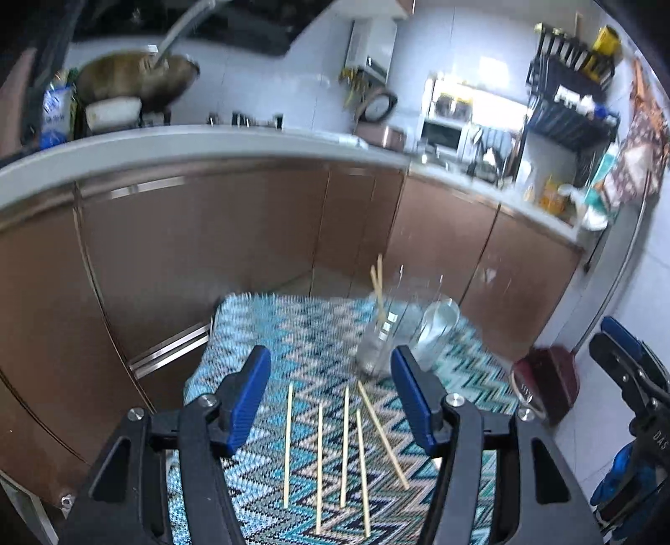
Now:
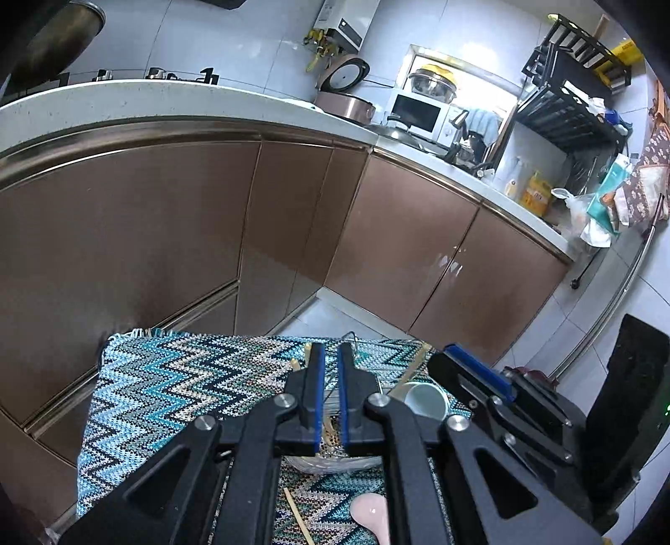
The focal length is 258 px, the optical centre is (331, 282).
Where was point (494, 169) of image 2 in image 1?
[514, 178]
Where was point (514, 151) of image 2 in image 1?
[529, 159]
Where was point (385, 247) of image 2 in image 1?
[424, 254]
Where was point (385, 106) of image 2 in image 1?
[415, 132]
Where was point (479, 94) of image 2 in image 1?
[493, 111]
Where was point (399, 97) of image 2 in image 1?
[425, 123]
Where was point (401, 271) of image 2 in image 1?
[439, 274]
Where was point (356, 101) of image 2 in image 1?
[390, 130]
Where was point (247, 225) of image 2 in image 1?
[320, 233]
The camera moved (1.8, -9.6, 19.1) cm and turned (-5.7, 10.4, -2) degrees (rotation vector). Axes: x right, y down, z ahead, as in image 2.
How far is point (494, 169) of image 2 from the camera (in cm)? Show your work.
Match in image 1: (514, 178)
Lens distortion: too large to triangulate
Depth by eye ≈ 109.2 cm
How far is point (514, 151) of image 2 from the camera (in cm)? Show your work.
Match in image 1: (529, 159)
Lens distortion: too large to triangulate
Depth by eye ≈ 100.5 cm
